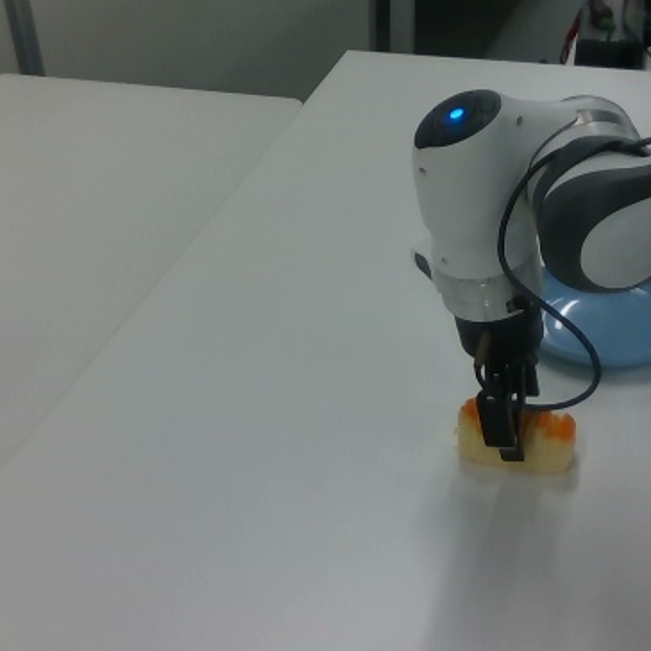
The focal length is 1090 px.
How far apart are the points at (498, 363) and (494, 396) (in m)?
0.03
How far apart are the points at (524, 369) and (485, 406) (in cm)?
5.8
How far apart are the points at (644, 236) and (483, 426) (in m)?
0.26
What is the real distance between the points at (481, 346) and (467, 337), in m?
0.01
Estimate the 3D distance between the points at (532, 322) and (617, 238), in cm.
18.6
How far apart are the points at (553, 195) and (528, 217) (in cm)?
8.2
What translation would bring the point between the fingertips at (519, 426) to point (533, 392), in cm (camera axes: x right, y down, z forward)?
1.9, -3.2, 2.0
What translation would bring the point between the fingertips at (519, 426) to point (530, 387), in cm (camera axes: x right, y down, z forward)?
1.4, -3.7, 1.7
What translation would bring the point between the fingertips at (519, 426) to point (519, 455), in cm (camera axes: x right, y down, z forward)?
-0.9, 2.3, -4.0
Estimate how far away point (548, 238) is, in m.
0.78
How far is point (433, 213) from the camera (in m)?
0.85
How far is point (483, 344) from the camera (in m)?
0.94
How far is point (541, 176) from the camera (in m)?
0.82
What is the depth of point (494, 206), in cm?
83.6
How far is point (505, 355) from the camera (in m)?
0.94
